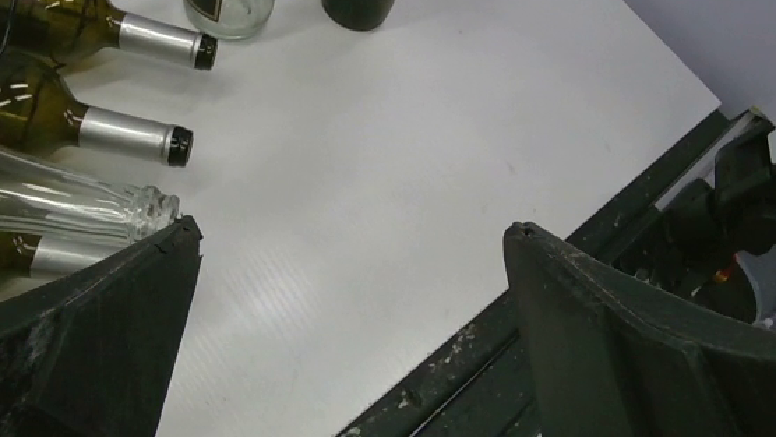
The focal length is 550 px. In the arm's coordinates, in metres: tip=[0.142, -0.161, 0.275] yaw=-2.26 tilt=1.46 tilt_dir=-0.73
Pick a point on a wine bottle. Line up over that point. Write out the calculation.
Wine bottle: at (64, 21)
Spot straight below the gripper: (232, 399)
Offset right in the picture ~ -0.158 m
Offset up in the picture ~ 0.228 m
Picture right, in the arm's axes = (cos(yaw), sin(yaw)) = (cos(-2.26), sin(-2.26)) = (-0.636, -0.772)
Picture up, in the arm's axes = (-sin(yaw), cos(yaw)) = (0.772, -0.636)
Move = offset right * picture right + offset up * picture up = -0.158 * (-0.636, -0.772) + 0.228 * (0.772, -0.636) = (0.277, -0.023) m
New position = tip + move = (0.142, -0.161) + (0.277, -0.023) = (0.419, -0.184) m
Length of the move = sqrt(0.277**2 + (-0.023)**2) = 0.278 m
Lined up before moving (within 0.02 m)? 0.278 >= 0.02, so no
